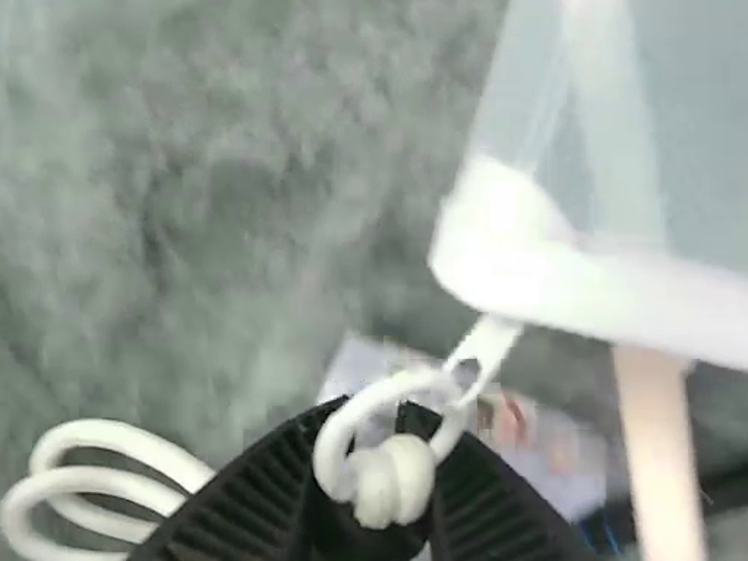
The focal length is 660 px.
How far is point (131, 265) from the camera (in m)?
0.144
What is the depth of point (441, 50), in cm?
12.7
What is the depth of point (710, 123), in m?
0.129
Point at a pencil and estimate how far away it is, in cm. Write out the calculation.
Position in the image: (656, 460)
Edges: (633, 498), (698, 490)
Size in the image = √((698 − 633)² + (498 − 490)²) = 65 px
Physical size ≈ 1.3 cm
Distance = focal length × physical size / size in the image = 660 × 1.3 / 65 = 13.2 cm
